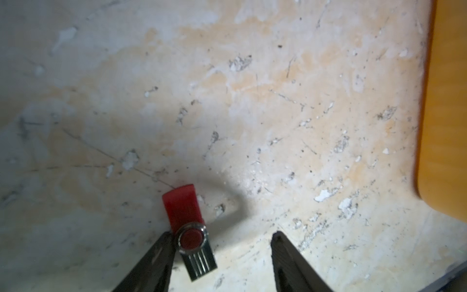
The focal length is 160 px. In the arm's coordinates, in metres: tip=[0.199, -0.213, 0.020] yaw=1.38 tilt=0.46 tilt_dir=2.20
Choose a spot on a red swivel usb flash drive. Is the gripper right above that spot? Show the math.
Red swivel usb flash drive: at (186, 222)
Going straight down, the gripper lands at: (222, 227)
Error right in the image ≈ -0.023 m
Error up in the image ≈ 0.012 m
Image right, in the arm's axes = (cos(yaw), sin(yaw)) = (cos(1.38), sin(1.38)) = (0.190, 0.982)
Image up, in the arm's axes = (-sin(yaw), cos(yaw)) = (-0.982, 0.190)
Move = error right × image right + error up × image up = -0.023 × (0.190, 0.982) + 0.012 × (-0.982, 0.190) = (-0.016, -0.020) m
Goal = tip + move = (0.199, -0.213) + (-0.016, -0.020) = (0.183, -0.233) m
Length of the move = √((-0.016)² + (-0.020)²) = 0.026 m
Lined up (within 0.02 m)? 0.026 ≥ 0.02, so no
